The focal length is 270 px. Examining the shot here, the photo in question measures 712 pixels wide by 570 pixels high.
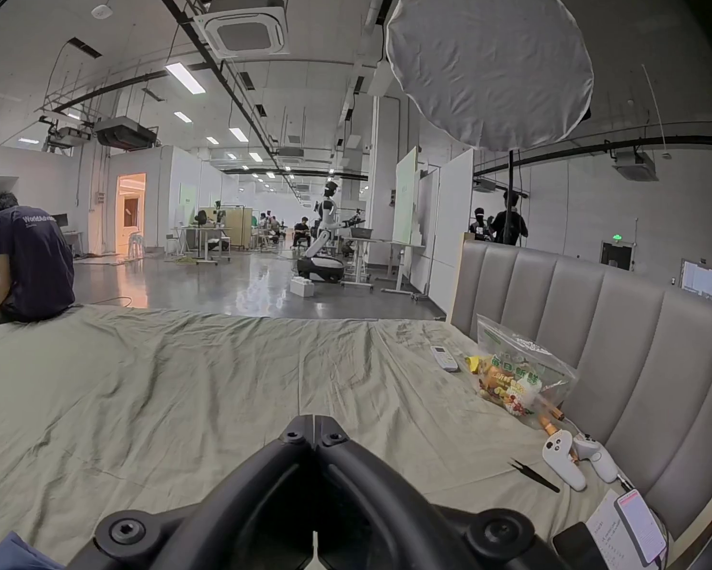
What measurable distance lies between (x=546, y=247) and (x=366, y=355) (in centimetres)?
836.9

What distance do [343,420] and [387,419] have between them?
0.086 metres

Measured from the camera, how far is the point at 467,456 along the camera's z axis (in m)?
0.387

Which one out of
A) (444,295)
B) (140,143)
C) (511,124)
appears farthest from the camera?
(140,143)

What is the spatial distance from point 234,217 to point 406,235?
4.613 metres

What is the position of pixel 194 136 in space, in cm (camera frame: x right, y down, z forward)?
(-436.6, -432.7, 601.9)

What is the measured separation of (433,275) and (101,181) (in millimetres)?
8142

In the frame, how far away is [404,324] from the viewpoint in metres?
1.055

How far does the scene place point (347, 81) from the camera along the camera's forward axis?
5423 millimetres

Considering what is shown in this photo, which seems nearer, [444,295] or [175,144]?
[444,295]

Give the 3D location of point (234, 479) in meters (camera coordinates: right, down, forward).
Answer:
(-0.031, 0.053, 0.055)

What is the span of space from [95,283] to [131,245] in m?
2.281

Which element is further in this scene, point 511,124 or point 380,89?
point 380,89

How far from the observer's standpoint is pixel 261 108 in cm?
622.5

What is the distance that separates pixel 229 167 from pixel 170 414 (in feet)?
25.823

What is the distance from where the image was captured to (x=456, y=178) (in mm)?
2759

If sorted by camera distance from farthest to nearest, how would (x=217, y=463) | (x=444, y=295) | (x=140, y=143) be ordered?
(x=140, y=143) → (x=444, y=295) → (x=217, y=463)

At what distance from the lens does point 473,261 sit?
3.179ft

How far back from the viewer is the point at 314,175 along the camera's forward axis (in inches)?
266.02

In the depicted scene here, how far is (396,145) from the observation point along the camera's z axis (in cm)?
559.4

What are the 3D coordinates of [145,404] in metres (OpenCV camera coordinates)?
(-0.397, 0.228, 0.376)

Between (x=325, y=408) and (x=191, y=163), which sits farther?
(x=191, y=163)

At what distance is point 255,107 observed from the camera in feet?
20.577
